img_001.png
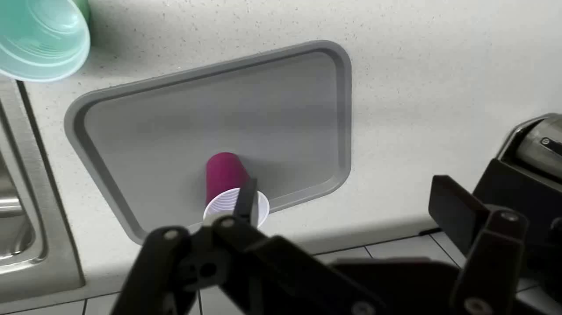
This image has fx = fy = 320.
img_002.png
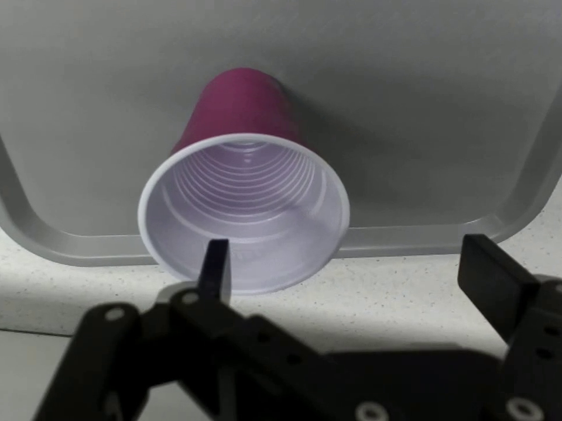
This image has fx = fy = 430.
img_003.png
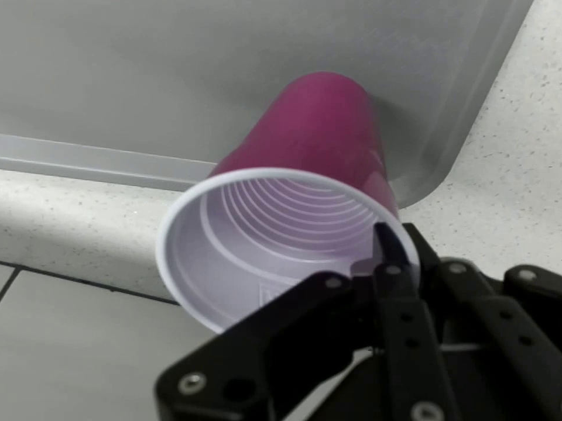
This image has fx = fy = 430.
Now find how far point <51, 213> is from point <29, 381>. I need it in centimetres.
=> 13.4 centimeters
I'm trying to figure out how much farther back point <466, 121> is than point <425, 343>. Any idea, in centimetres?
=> 20.0 centimeters
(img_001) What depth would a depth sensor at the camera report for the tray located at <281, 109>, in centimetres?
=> 51.6 centimeters
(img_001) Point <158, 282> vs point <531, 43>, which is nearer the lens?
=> point <158, 282>
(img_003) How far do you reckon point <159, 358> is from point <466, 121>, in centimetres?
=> 33.4 centimeters
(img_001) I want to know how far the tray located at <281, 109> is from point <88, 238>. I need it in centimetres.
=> 38.9 centimeters
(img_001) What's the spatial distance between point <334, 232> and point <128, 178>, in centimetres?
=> 45.3 centimeters
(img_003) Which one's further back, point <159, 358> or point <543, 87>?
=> point <159, 358>
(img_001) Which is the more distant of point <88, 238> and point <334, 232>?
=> point <334, 232>
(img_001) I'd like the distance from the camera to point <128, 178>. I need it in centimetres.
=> 49.5 centimeters
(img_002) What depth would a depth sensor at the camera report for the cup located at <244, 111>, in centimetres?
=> 18.4 centimeters
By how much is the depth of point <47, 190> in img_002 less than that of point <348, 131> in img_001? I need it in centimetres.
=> 25.8 centimeters
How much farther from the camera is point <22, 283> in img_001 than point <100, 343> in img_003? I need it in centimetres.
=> 14.5 centimeters
